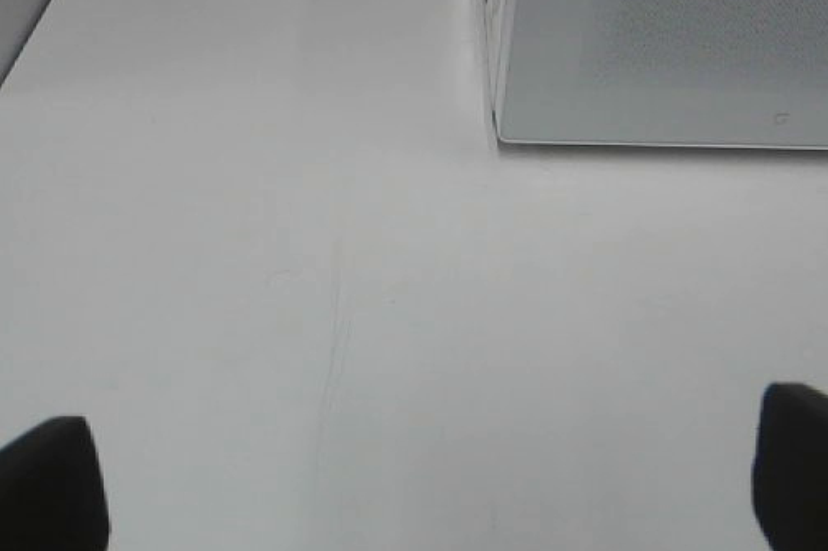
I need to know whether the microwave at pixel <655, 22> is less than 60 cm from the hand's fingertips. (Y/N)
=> Y
